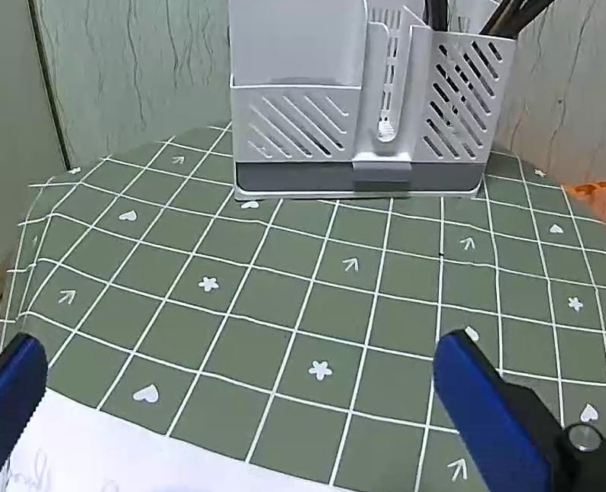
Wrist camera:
Could you tell me how far apart pixel <424, 300> and pixel <65, 400> really are?
(A) 172 mm (B) 259 mm
B
Is pixel <448, 347> nearer the camera than pixel <205, 93>, or is it the reverse?
(A) pixel <448, 347> (B) pixel <205, 93>
A
Give me the difference in range between pixel <56, 93> and pixel <480, 383>, the first being farther.
(A) 1246 mm (B) 545 mm (C) 824 mm
C
